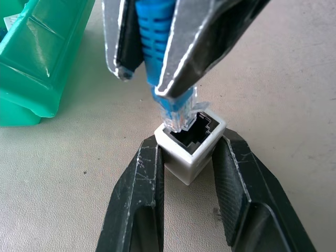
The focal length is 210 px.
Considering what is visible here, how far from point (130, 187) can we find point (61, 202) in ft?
0.152

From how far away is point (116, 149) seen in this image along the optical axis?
103 millimetres

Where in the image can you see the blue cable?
(154, 37)

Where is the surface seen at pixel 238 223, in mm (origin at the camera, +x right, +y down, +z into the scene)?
(23, 32, 67)

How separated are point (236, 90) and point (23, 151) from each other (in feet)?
0.391

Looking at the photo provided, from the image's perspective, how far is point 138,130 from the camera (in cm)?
10.8

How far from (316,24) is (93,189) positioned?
0.180 meters

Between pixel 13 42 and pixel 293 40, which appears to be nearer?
pixel 13 42

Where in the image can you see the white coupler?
(189,143)

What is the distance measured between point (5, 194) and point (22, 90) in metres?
0.052

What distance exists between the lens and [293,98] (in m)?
0.112

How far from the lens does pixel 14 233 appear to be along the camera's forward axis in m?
0.086

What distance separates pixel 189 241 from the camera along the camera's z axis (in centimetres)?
7.7

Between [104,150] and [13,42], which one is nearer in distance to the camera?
[13,42]

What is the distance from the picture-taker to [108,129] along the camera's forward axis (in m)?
0.110

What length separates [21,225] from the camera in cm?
8.7

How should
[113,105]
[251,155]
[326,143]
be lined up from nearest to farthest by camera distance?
1. [251,155]
2. [326,143]
3. [113,105]

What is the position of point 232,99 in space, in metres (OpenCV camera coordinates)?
(0.035, -0.015, 0.115)

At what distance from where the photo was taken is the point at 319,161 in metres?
0.092
